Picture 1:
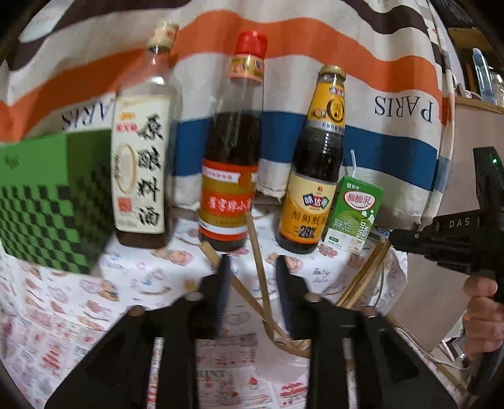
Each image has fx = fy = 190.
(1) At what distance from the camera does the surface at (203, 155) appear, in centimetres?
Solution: Approx. 20.4 cm.
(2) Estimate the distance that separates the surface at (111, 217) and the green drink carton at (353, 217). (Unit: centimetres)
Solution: Approx. 32.7 cm.
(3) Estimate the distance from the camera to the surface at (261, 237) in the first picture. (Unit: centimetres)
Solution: Approx. 27.1 cm.
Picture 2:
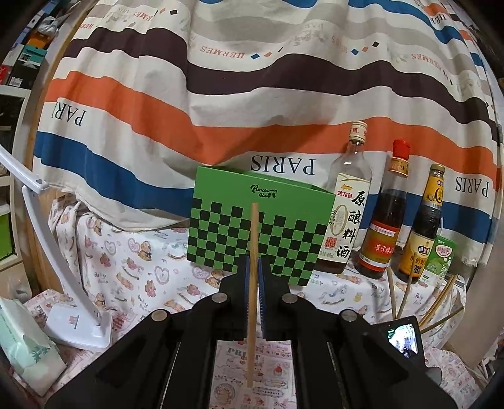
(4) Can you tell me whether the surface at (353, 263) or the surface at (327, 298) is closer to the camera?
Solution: The surface at (327, 298).
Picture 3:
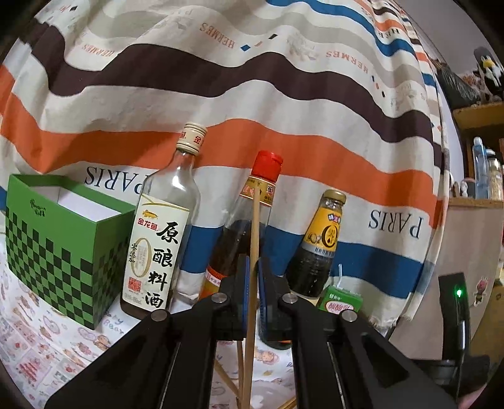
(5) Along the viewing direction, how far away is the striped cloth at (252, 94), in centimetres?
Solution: Approx. 22.8 cm.
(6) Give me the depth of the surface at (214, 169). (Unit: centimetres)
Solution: Approx. 23.2 cm.
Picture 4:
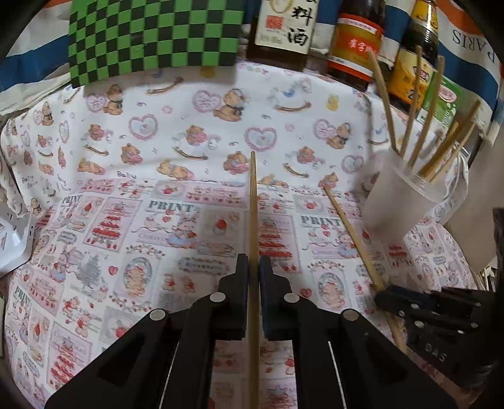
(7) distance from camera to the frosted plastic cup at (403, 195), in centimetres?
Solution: Approx. 16.2 cm.
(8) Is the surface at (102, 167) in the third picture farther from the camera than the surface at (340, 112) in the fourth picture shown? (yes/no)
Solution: Yes.
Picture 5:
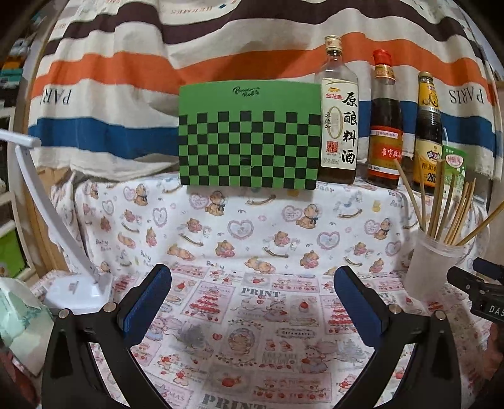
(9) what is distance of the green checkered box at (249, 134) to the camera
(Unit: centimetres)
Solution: Approx. 21.3 cm.
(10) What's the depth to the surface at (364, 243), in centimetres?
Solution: Approx. 26.9 cm.
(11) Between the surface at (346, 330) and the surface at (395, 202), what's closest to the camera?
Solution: The surface at (346, 330).
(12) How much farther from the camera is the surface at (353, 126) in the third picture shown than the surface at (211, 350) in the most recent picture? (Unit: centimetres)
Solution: 9.3 cm.
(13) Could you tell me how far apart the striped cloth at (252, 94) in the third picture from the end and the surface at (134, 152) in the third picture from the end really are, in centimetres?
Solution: Approx. 19.3 cm.
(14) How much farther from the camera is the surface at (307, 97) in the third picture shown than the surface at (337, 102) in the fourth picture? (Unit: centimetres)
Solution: 8.9 cm.
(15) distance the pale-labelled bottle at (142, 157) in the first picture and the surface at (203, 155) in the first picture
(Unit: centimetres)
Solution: Approx. 6.9 cm.
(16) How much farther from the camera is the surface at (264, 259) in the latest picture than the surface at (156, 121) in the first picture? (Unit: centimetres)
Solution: 14.4 cm.
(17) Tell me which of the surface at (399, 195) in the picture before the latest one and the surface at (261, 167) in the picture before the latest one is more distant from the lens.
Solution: The surface at (261, 167) in the picture before the latest one.
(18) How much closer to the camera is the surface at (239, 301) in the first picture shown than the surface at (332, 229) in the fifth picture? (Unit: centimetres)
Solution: 4.0 cm.
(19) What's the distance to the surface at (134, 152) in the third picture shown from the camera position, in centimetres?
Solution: Approx. 24.8 cm.
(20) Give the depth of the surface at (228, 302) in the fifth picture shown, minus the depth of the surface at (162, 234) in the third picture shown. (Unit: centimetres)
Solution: 4.2 cm.
